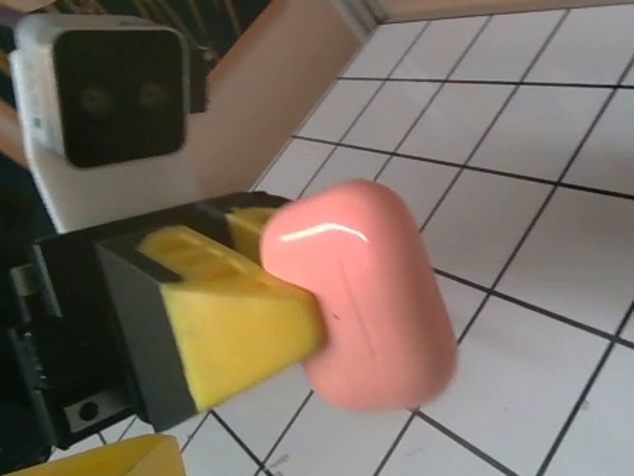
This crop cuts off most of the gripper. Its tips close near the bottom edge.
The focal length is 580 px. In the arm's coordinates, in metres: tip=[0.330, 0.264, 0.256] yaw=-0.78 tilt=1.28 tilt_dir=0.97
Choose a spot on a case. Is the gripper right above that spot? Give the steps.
Case: at (362, 293)
Spot straight below the gripper: below the image
Gap right in the image ≈ -0.017 m
Gap up in the image ≈ 0.047 m
Image right, in the arm's axes = (cos(yaw), sin(yaw)) = (cos(-0.78), sin(-0.78)) = (0.711, -0.703)
Image up, in the arm's axes = (-sin(yaw), cos(yaw)) = (0.703, 0.711)
Move = gap right * image right + gap up * image up = -0.017 * (0.711, -0.703) + 0.047 * (0.703, 0.711) = (0.021, 0.045) m
New position = tip + move = (0.330, 0.264) + (0.021, 0.045) = (0.351, 0.309) m
Length of the move = sqrt(0.021^2 + 0.045^2) = 0.050 m
Lined up (within 0.02 m)? 0.050 >= 0.02, so no
